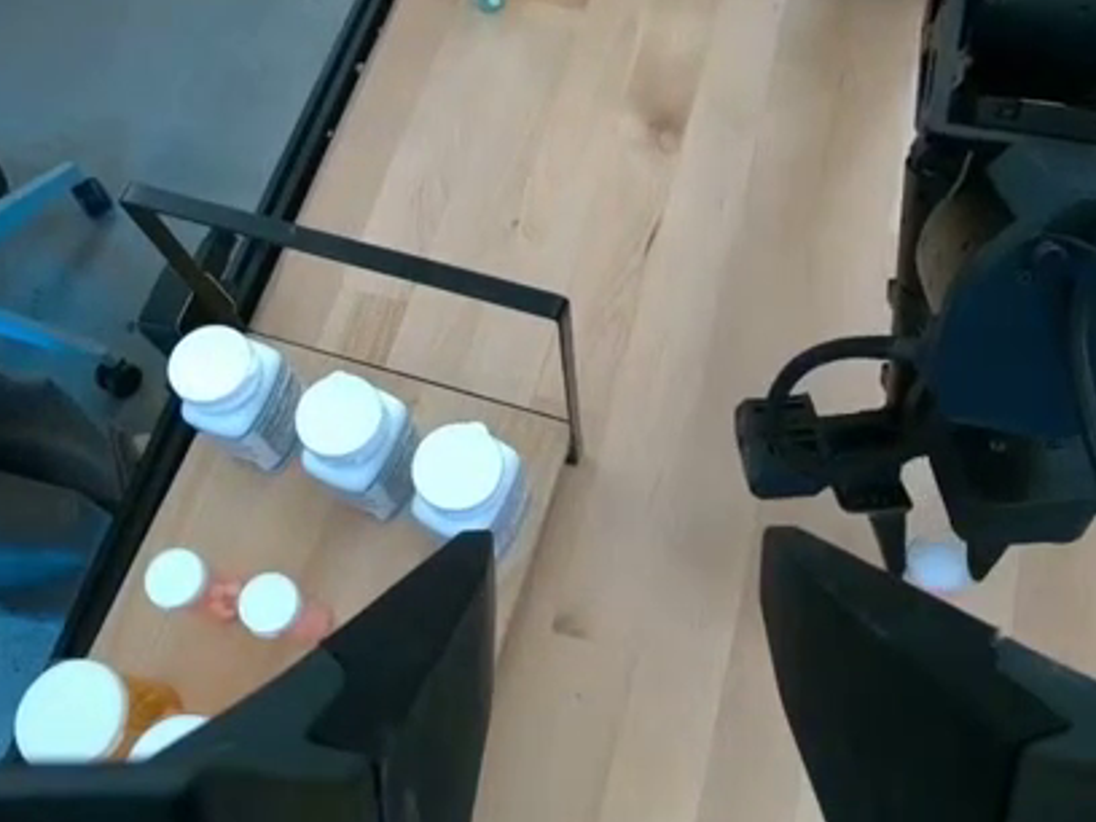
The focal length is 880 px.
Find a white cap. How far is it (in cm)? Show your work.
Pixel: (71, 710)
Endpoints: (17, 710), (127, 710)
Size in pixels = 127 - 17 = 110 px
True size ~ 4.8 cm
Depth = focal length * true size / size in pixels = 880 * 4.8 / 110 = 38.4 cm
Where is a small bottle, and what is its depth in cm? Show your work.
Pixel: (353, 420)
Endpoints: (333, 487), (386, 394)
Size in pixels = sqrt((386 - 333)**2 + (487 - 394)**2) = 107 px
True size ~ 5.0 cm
Depth = focal length * true size / size in pixels = 880 * 5.0 / 107 = 41.1 cm
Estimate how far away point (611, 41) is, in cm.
62.6
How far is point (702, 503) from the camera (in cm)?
49.6
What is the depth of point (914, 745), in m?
0.071
